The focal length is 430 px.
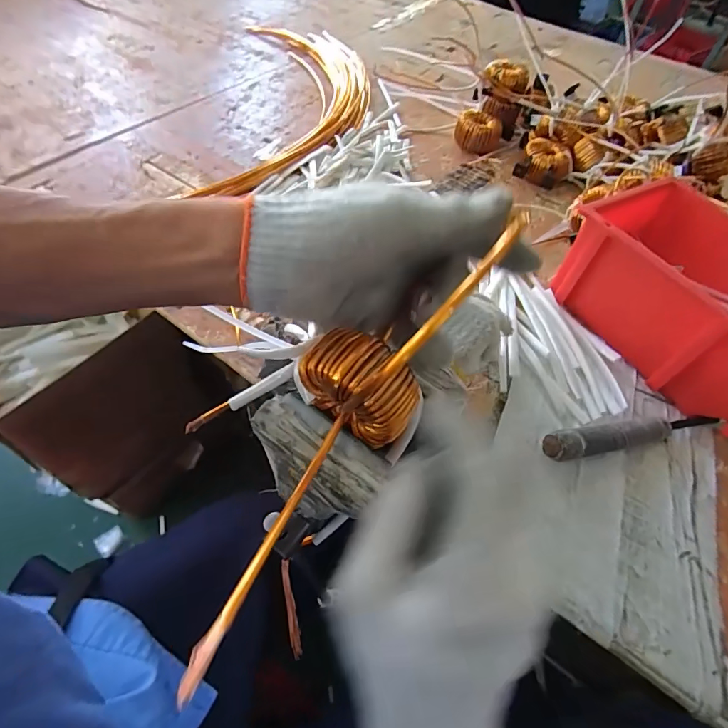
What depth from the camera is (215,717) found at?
0.418 m

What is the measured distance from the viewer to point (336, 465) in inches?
10.22

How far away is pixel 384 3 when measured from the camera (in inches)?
45.06

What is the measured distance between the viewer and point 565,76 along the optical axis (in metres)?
0.919

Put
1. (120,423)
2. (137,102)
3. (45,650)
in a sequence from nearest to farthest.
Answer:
1. (45,650)
2. (137,102)
3. (120,423)

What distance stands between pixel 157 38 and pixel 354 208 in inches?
40.82

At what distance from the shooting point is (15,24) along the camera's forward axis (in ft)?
3.191

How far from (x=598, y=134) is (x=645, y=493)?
0.567 metres

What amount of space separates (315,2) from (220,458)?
1236 millimetres

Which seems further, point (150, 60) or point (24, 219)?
point (150, 60)

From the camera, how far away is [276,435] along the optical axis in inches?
10.77

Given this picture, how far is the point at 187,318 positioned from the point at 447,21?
1.146 m

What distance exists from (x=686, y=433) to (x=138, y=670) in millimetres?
556

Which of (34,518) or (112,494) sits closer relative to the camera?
(112,494)

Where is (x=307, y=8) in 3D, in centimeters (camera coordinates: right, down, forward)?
(-14.5, -91.1, 109.2)

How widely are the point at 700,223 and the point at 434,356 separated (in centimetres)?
46.7

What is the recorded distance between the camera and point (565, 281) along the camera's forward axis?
0.506 metres

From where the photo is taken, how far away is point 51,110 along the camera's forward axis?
2.364 feet

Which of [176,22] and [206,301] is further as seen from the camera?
[176,22]

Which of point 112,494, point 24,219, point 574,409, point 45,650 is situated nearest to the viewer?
point 24,219

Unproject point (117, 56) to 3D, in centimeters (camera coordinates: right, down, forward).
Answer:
(-49.9, -62.1, 86.2)

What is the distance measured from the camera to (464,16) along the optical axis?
1.127m

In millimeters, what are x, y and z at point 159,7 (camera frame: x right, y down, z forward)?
(-492, -857, 1025)
